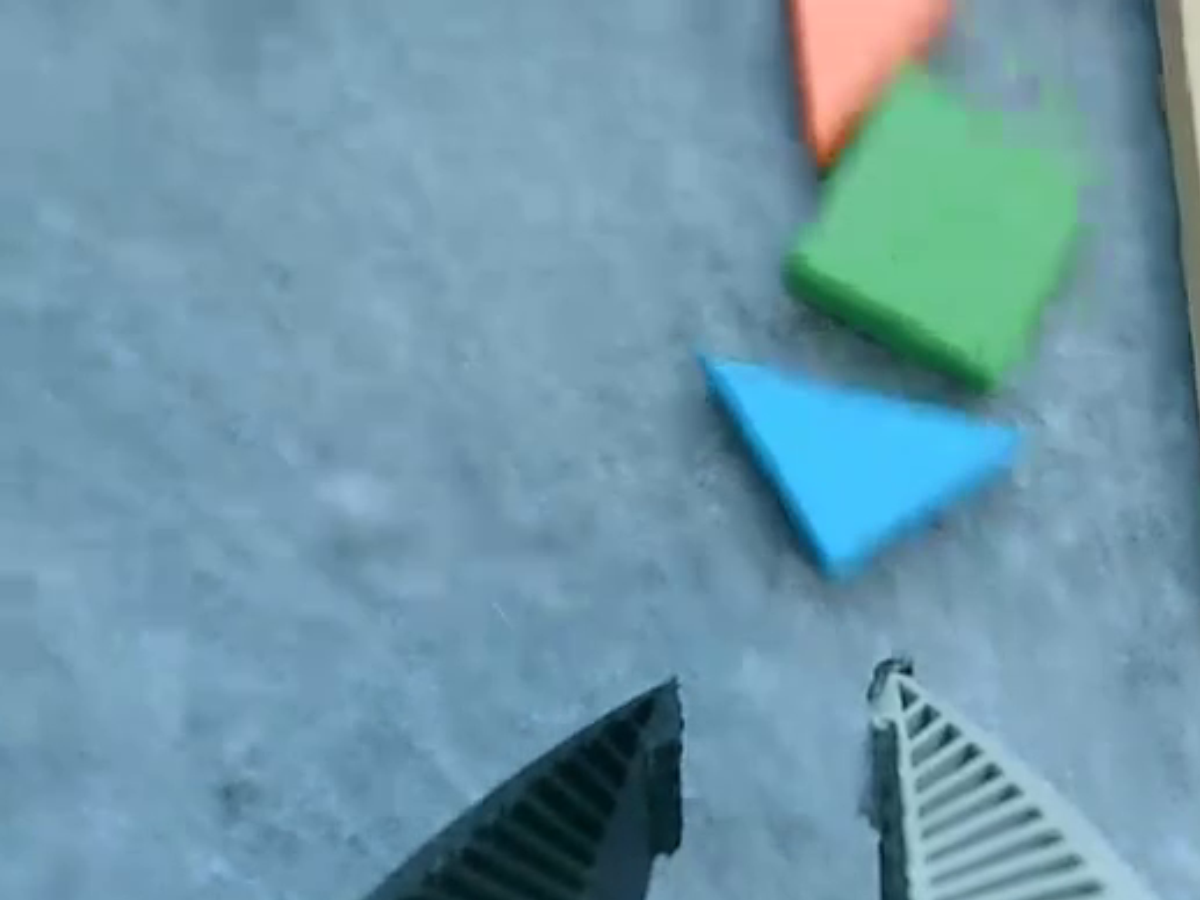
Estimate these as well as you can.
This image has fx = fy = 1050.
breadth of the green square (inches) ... 1.4
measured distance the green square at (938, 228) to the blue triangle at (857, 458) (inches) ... 1.3
